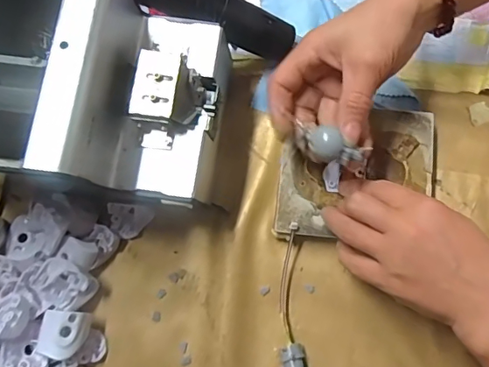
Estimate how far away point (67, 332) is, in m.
0.33
